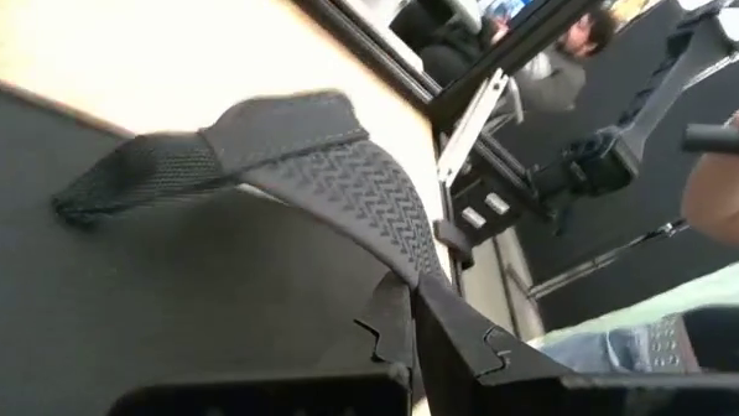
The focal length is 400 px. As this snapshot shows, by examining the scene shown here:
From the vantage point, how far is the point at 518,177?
626 millimetres

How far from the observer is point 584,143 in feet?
1.957

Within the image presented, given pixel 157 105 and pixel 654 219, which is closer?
pixel 157 105

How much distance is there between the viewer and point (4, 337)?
0.414 ft

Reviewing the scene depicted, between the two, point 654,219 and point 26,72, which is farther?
point 654,219

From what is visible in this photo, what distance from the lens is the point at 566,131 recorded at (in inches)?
105.86

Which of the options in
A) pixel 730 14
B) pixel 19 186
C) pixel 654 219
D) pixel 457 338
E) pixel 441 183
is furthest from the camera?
pixel 654 219

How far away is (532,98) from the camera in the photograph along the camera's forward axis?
2320 millimetres

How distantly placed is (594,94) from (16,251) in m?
3.062

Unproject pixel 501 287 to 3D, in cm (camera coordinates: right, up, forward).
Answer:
(84.2, -50.8, 252.0)

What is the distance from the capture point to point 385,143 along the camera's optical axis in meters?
0.401

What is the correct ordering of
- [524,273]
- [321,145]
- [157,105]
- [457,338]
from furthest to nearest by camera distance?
[524,273] → [157,105] → [321,145] → [457,338]

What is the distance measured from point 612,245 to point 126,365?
273.9 cm

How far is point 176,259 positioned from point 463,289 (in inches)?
9.65

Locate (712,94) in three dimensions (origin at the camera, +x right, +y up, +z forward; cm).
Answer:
(195.5, 64.6, 224.7)

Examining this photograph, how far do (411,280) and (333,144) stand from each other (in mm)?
40

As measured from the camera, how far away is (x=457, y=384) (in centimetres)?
6.6

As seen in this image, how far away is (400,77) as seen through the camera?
1.628ft

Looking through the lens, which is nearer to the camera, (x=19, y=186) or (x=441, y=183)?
(x=19, y=186)

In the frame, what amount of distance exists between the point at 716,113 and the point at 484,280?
1.582 meters

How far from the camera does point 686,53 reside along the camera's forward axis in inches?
23.09

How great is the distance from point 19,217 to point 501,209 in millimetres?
585

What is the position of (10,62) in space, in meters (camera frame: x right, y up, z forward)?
(-0.158, 0.064, 0.179)
